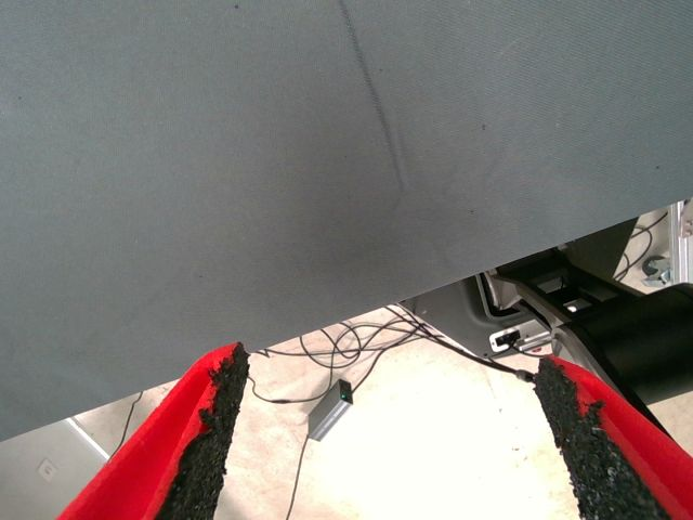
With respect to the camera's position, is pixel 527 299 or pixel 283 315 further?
pixel 527 299

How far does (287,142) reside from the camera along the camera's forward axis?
8.16 inches

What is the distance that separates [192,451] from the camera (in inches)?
2.70

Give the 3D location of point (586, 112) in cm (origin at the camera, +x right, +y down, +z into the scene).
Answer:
(12.0, -7.9, 21.6)

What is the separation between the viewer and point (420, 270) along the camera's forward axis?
0.246m

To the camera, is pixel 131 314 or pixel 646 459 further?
pixel 131 314

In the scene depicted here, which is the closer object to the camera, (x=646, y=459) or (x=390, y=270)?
(x=646, y=459)

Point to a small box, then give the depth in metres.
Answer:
(329, 406), 1.258 metres

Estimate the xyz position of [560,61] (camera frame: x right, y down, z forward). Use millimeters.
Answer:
(101, -99, 204)

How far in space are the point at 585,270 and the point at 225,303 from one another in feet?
2.206

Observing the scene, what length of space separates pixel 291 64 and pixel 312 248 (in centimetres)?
9.3

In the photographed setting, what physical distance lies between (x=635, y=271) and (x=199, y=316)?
125.2 centimetres

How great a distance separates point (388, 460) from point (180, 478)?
1514 millimetres

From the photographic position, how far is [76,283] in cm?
22.7

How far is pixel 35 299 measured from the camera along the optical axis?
0.750 ft

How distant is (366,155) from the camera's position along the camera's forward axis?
0.214 metres

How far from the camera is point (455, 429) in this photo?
4.558ft

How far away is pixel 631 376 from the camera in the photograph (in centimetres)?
45.9
